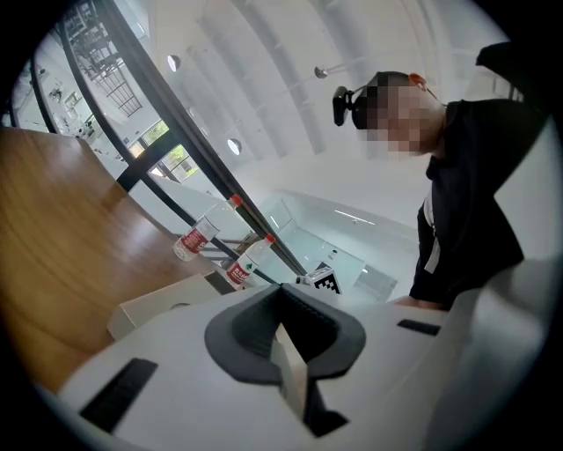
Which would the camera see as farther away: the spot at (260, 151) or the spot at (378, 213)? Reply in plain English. The farther one is the spot at (260, 151).
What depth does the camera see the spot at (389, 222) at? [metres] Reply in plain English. I'd estimate 1.42 metres.
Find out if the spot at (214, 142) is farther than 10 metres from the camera No.
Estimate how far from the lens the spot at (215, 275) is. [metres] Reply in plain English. 0.31 metres, roughly.
